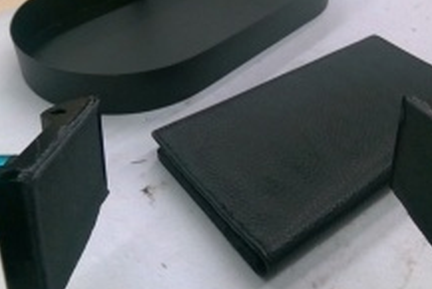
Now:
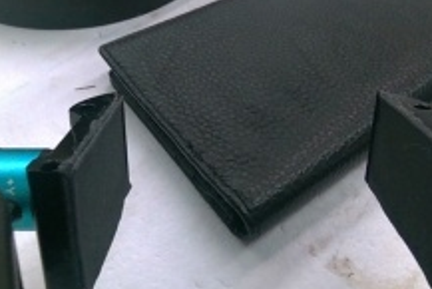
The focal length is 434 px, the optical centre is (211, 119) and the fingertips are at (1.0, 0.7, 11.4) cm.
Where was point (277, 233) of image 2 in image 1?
[288, 272]
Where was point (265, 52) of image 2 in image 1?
[277, 136]
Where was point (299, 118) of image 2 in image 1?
[302, 187]
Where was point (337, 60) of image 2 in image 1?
[330, 142]
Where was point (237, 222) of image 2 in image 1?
[259, 263]
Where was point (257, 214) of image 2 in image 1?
[274, 256]
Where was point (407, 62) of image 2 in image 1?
[383, 143]
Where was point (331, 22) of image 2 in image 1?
[326, 111]
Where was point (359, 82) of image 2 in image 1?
[346, 159]
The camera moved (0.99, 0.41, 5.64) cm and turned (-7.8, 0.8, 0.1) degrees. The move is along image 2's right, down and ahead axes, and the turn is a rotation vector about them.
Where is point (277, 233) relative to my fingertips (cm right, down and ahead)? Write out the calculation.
Match in image 1: (288, 272)
Lens distortion: small
With the camera's turn undone = (288, 272) rotated by (7.8, -0.8, -0.1) degrees = (279, 208)
Shift in y = 208 - 233 = -25 px
Pixels from centre = 208 - 119 = 89 px
Depth = (focal length * move down - pixels from centre * move ahead) / shift = (434 * 0.41 - 89 * 5.64) / (-25) = (177.94 - 501.96) / (-25) = -324.02 / (-25) = 13.0 cm
Right of the camera = (x - centre x) * depth / focal length = (277 - 211) * 13.0 / 434 = 2.0 cm
Down from the camera = (y - centre y) * depth / focal length = (233 - 119) * 13.0 / 434 = 3.4 cm
From the fingertips = (right, down, depth) - fingertips = (2.0, 3.4, 13.0) - (1.0, 0.7, 11.4) = (1.0, 2.7, 1.6) cm
If I closed now, would that point be between the fingertips? no
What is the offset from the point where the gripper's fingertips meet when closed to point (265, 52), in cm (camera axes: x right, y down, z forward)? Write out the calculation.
Match in image 1: (277, 136)
Lens distortion: small
With the camera's turn undone = (277, 136) rotated by (7.8, -0.8, -0.1) degrees = (271, 77)
Shift in y = 77 - 52 = 25 px
Pixels from centre = 77 - 119 = -42 px
Depth = (focal length * move down - pixels from centre * move ahead) / shift = (434 * 0.41 - (-42) * 5.64) / 25 = (177.94 - (-236.88)) / 25 = 414.82 / 25 = 16.6 cm
Right of the camera = (x - centre x) * depth / focal length = (265 - 211) * 16.6 / 434 = 2.1 cm
Down from the camera = (y - centre y) * depth / focal length = (52 - 119) * 16.6 / 434 = -2.6 cm
From the fingertips = (right, down, depth) - fingertips = (2.1, -2.6, 16.6) - (1.0, 0.7, 11.4) = (1.1, -3.3, 5.2) cm
If I closed now, would that point be between the fingertips? no
